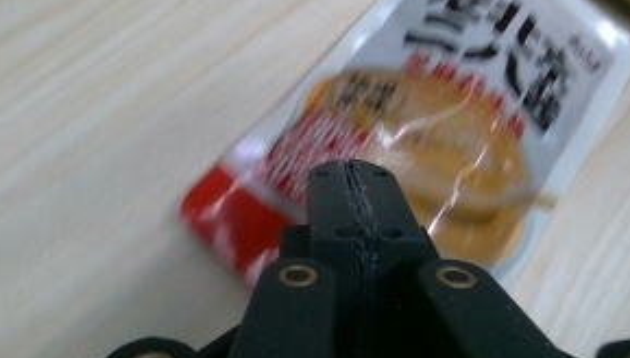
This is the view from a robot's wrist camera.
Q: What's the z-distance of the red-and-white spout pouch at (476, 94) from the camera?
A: 148 mm
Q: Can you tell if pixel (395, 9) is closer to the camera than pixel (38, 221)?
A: no
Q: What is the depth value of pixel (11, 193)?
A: 140 mm
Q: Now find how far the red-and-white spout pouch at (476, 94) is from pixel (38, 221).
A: 138 mm
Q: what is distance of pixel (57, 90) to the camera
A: 152 mm
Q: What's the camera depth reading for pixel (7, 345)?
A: 127 mm
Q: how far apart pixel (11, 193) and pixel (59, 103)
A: 32 mm
